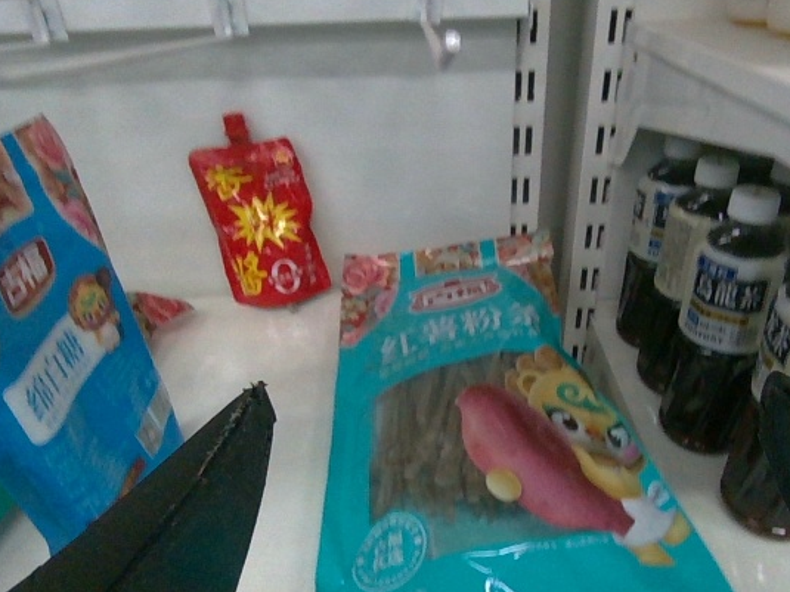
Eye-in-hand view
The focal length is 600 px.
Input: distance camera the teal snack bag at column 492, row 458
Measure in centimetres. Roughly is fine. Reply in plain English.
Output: The range from the camera to the teal snack bag at column 492, row 458 is 34 centimetres.
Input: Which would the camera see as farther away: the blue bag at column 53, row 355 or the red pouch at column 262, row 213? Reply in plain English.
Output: Of the two, the blue bag at column 53, row 355 and the red pouch at column 262, row 213, the farther is the red pouch.
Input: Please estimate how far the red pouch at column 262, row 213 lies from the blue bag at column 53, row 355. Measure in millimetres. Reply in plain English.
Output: The 3D distance between the red pouch at column 262, row 213 and the blue bag at column 53, row 355 comes to 262 millimetres.
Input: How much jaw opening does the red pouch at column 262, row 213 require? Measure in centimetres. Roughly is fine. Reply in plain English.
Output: The span of the red pouch at column 262, row 213 from edge to edge is 9 centimetres.
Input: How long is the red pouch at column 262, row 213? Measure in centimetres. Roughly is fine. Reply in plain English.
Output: Measured along its longest side, the red pouch at column 262, row 213 is about 18 centimetres.
